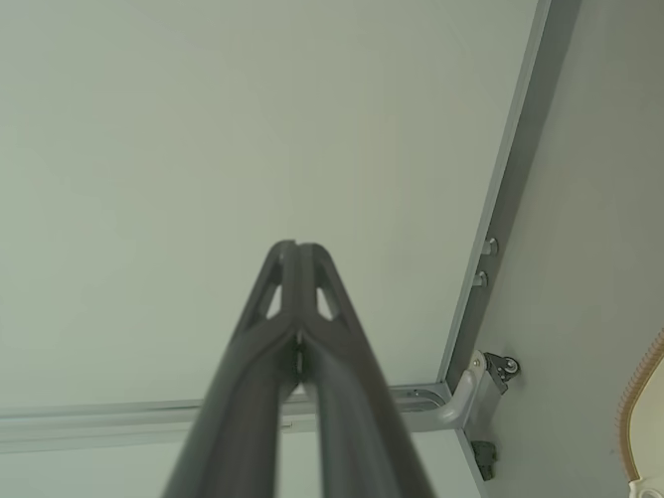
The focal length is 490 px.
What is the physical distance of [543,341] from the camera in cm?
90.2

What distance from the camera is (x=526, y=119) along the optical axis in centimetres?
87.1

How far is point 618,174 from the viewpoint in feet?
2.28

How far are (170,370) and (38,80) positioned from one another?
0.65 meters

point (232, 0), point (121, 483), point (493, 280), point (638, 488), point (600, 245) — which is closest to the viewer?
point (638, 488)

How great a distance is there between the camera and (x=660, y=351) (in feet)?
1.50

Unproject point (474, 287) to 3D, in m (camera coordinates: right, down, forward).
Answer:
(0.317, 0.085, 1.144)

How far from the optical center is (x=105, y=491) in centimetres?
90.5

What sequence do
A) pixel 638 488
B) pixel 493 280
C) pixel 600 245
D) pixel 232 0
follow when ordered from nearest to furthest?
1. pixel 638 488
2. pixel 232 0
3. pixel 600 245
4. pixel 493 280

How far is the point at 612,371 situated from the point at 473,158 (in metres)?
0.38

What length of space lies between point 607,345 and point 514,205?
0.31 m

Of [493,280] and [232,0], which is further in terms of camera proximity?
[493,280]

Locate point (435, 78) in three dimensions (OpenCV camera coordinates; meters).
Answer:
(0.159, -0.265, 0.756)

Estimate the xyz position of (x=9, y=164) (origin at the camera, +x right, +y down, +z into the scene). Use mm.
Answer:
(-517, -134, 722)

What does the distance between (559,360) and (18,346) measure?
1017 millimetres

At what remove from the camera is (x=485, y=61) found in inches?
29.65

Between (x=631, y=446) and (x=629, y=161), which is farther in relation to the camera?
(x=629, y=161)

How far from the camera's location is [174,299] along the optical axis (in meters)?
0.94

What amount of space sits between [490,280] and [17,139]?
0.93m

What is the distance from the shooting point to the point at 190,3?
636 millimetres

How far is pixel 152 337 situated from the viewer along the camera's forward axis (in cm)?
98.2

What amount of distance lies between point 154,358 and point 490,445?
29.15 inches

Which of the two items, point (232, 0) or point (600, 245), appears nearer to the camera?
point (232, 0)
